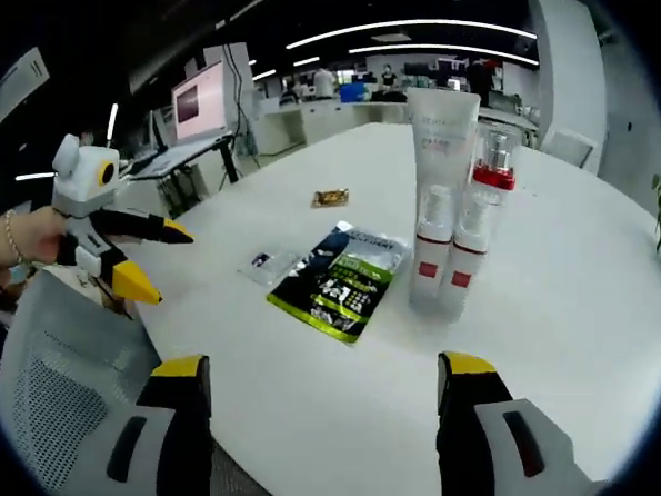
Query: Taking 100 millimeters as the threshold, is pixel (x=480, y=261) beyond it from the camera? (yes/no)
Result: Yes.
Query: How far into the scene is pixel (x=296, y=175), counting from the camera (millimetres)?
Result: 558
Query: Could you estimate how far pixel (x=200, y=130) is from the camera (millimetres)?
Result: 620
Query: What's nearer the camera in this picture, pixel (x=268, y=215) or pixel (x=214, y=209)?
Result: pixel (x=268, y=215)
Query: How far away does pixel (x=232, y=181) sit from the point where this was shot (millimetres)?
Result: 833
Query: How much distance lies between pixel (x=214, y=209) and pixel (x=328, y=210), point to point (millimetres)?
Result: 275
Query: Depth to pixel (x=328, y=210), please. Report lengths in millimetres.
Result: 391
